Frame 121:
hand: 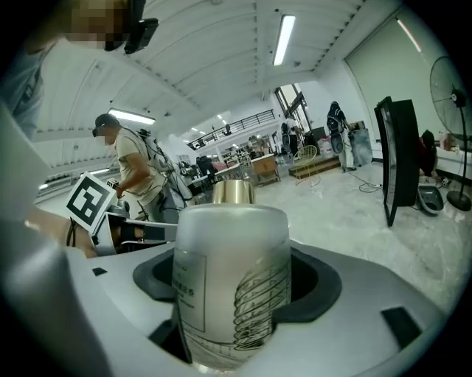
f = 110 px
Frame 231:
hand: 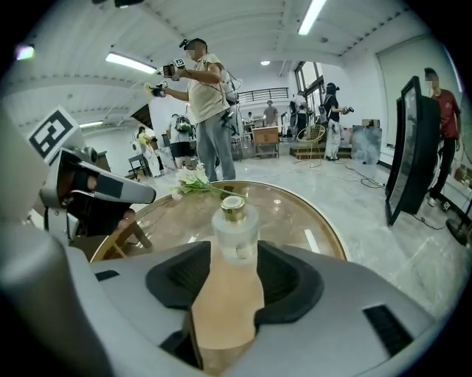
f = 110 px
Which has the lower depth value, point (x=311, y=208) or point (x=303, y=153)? point (x=311, y=208)
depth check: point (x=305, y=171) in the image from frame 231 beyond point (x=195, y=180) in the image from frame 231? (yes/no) yes
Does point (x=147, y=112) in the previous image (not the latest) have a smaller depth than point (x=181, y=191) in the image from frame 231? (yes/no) no
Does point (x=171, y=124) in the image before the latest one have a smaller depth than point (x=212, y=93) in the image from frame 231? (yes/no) no
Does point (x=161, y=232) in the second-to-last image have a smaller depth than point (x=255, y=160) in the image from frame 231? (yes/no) yes
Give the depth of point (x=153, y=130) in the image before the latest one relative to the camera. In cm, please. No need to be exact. 291 centimetres
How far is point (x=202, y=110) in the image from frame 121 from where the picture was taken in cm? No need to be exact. 306 centimetres
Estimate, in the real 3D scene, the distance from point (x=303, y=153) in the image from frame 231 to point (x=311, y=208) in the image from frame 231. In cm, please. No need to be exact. 254 centimetres
